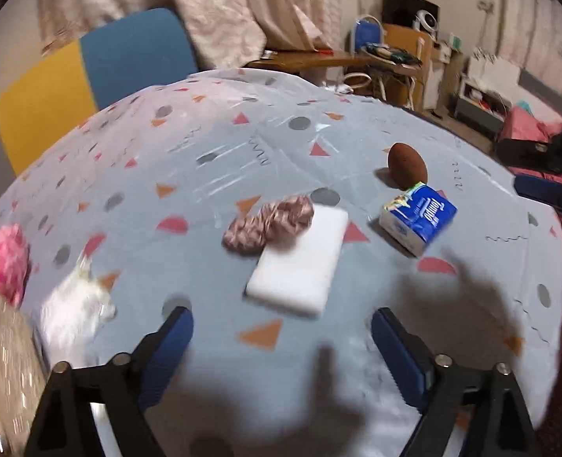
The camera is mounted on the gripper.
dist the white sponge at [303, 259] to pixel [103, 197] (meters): 0.29
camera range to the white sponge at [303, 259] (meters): 0.18
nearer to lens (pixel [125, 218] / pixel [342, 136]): pixel [125, 218]
